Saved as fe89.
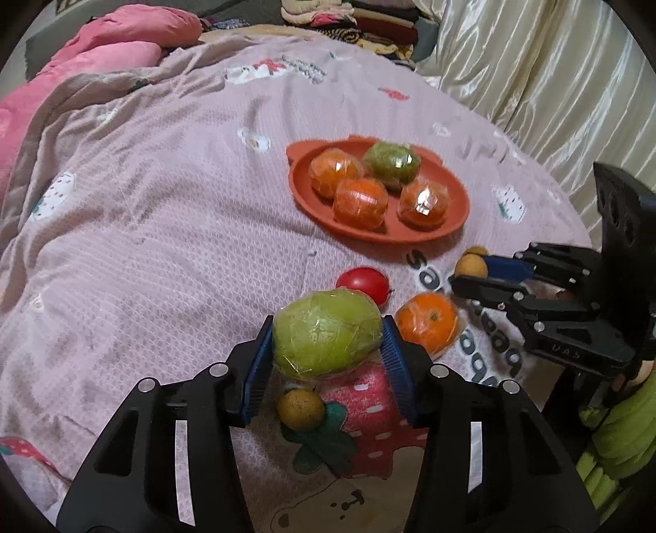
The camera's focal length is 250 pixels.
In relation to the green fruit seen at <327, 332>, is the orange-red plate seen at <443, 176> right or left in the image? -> Right
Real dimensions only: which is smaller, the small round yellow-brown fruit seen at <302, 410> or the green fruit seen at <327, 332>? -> The small round yellow-brown fruit
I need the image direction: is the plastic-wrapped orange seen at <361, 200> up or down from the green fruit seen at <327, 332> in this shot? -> Up
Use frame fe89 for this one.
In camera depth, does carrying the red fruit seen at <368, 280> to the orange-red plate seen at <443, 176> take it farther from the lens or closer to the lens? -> Farther
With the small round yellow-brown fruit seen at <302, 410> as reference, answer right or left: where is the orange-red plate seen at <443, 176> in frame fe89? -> Right
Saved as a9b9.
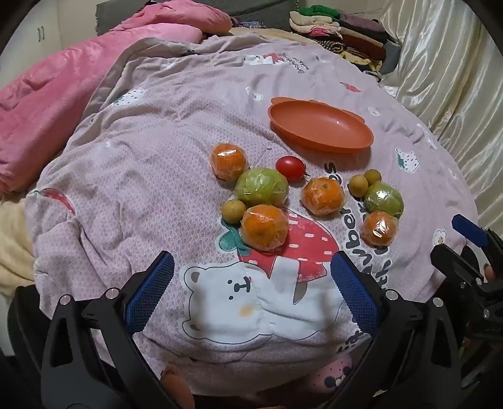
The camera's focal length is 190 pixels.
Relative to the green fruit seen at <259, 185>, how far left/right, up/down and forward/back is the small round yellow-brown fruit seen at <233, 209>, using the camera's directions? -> Left 0.023 m, down 0.021 m, back 0.003 m
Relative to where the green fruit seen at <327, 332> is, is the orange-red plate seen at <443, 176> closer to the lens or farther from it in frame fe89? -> Farther
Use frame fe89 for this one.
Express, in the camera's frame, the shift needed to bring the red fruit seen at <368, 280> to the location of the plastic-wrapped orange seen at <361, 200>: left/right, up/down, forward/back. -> Left 0.002 m, up 0.051 m, forward 0.016 m
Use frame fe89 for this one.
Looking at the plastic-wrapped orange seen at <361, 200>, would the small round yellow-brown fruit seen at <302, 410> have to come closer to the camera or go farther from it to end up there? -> Farther
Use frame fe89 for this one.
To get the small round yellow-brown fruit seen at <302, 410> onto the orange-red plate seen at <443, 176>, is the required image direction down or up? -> Up
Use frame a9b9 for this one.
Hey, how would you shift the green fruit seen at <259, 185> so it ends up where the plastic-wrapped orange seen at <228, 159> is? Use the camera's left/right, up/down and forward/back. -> Left 0.029 m, up 0.025 m, forward 0.009 m
